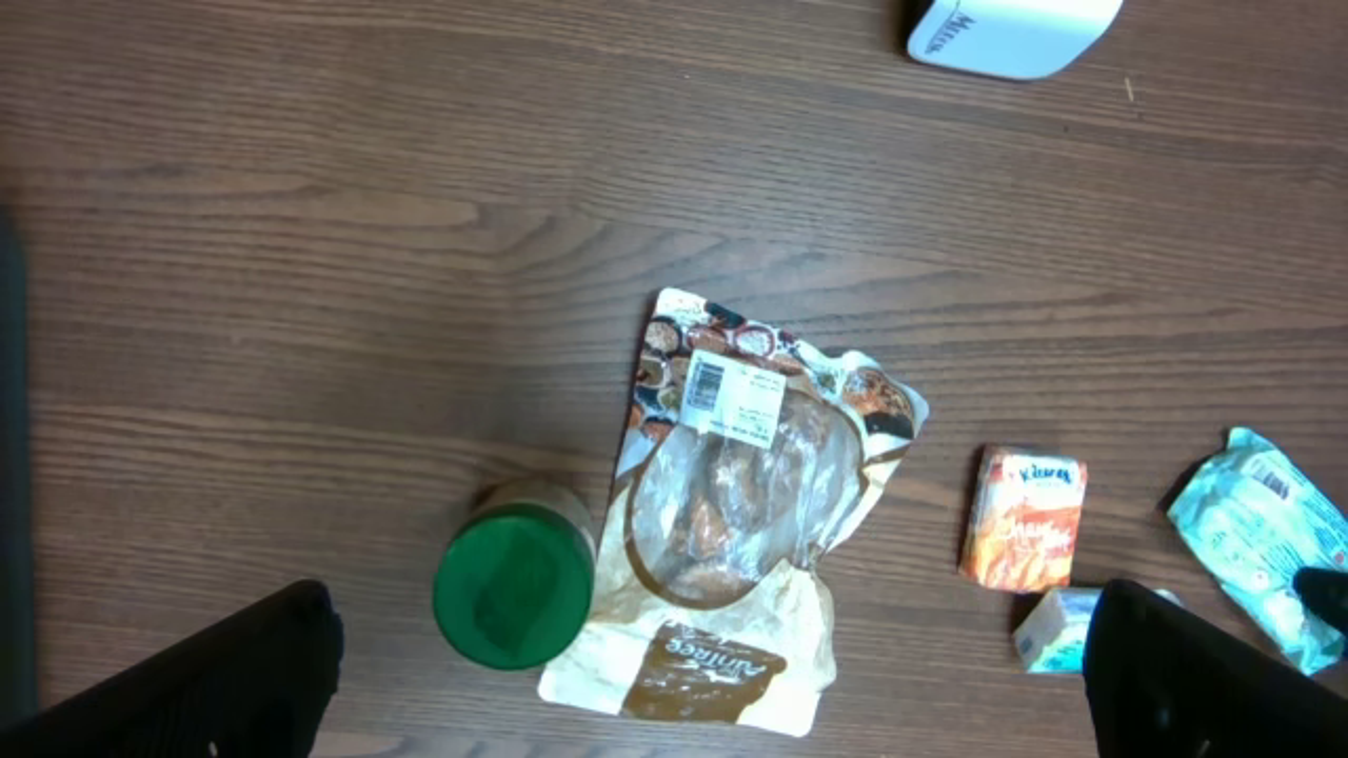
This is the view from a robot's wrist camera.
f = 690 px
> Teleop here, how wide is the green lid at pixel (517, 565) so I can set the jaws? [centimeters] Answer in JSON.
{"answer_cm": 6.2}
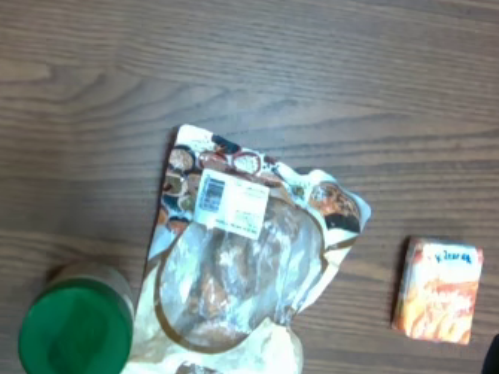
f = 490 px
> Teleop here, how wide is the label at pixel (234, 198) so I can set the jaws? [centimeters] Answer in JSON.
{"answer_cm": 4.8}
